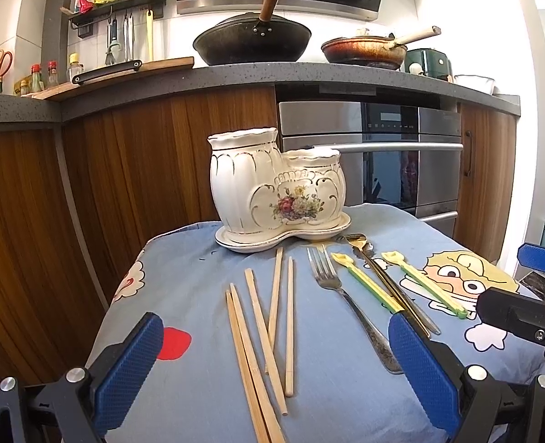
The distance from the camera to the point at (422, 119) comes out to 65 centimeters.
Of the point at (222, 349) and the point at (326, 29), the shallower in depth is the point at (222, 349).
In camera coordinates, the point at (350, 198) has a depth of 67 centimeters.
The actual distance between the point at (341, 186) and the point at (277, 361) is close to 24 centimeters.
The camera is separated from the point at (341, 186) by 35 centimeters.
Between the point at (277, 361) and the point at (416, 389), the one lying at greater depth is the point at (277, 361).
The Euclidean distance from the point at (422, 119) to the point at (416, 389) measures 76 centimeters.
